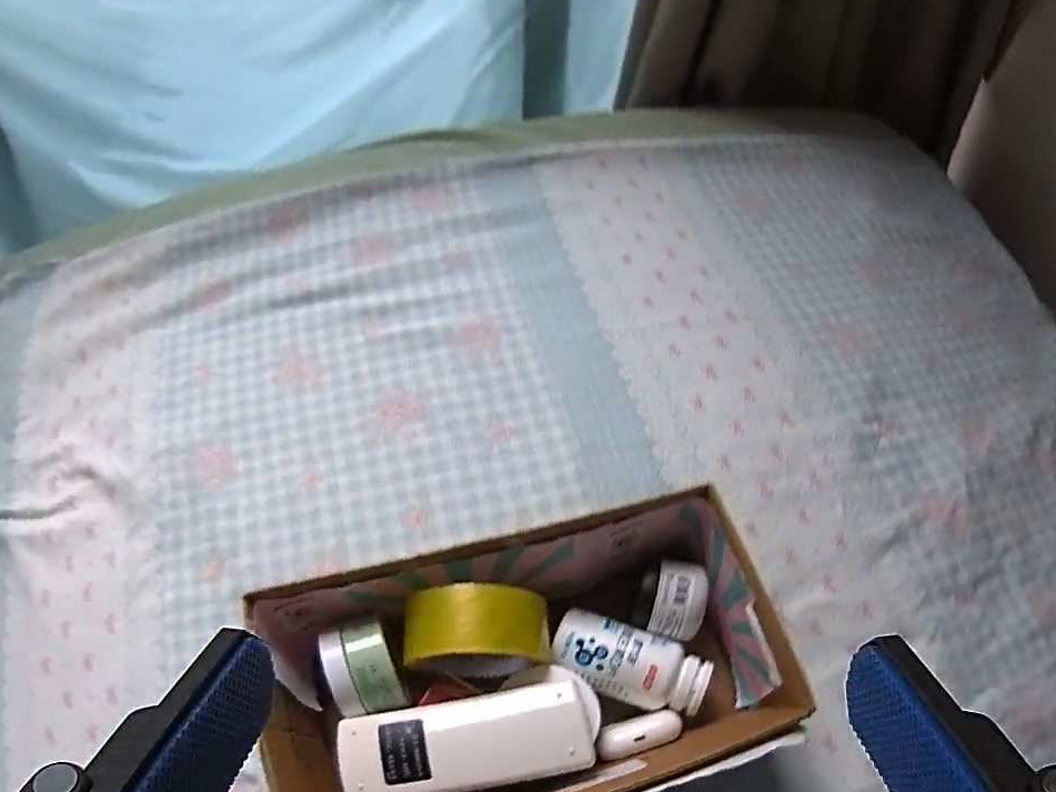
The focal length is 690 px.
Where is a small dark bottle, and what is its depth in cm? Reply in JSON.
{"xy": [674, 598], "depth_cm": 45.4}
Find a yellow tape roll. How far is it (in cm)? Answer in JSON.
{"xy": [475, 622], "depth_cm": 40.8}
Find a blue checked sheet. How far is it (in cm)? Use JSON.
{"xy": [451, 384], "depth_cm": 59.6}
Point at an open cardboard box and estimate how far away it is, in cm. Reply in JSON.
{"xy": [770, 652], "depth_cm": 40.7}
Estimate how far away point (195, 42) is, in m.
0.74
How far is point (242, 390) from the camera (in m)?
0.58
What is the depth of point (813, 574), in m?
0.52
